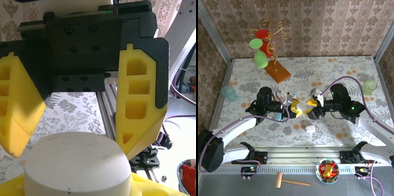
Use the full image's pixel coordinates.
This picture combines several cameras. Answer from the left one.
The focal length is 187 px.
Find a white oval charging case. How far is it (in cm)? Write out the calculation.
Position in the image: (77, 177)
Edge pixels: (24, 180), (129, 180)
Size in pixels = 129 - 24 = 105 px
Physical size ≈ 3.5 cm
Distance = focal length × physical size / size in pixels = 187 × 3.5 / 105 = 6.2 cm
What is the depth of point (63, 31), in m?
0.125
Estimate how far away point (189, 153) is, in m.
0.469
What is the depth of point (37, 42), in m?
0.144
